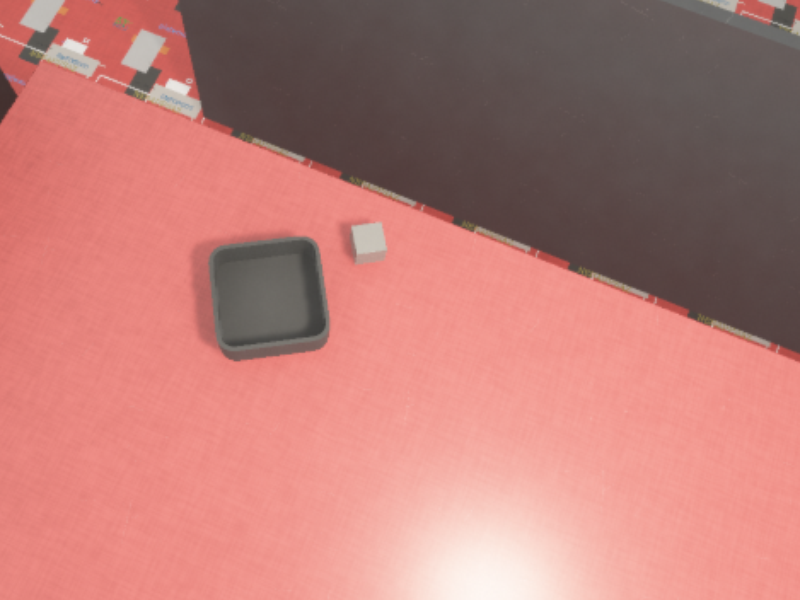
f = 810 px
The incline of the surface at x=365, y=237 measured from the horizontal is 0°.
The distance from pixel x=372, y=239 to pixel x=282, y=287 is 4.7 inches.
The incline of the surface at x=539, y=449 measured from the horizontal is 0°.
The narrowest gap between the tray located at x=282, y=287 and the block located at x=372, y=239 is 1.6 inches.
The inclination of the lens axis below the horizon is 71°.
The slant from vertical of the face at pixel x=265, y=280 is 90°.
